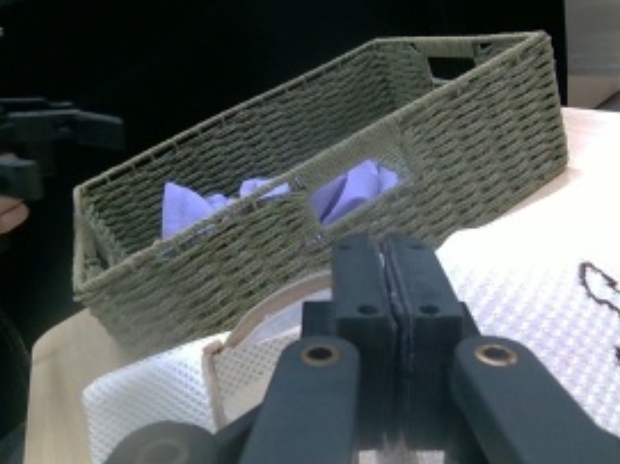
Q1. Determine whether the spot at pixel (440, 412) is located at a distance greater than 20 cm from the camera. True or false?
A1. False.

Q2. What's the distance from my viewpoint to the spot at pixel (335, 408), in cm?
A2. 5.8 cm.

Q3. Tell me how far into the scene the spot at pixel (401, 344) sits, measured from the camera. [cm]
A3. 7.9 cm.

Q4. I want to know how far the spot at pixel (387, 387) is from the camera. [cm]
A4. 7.9 cm.

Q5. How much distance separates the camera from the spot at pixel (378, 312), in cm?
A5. 7.9 cm.

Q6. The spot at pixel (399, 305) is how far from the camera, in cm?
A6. 8.4 cm.

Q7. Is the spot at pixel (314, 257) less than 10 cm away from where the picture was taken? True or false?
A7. False.

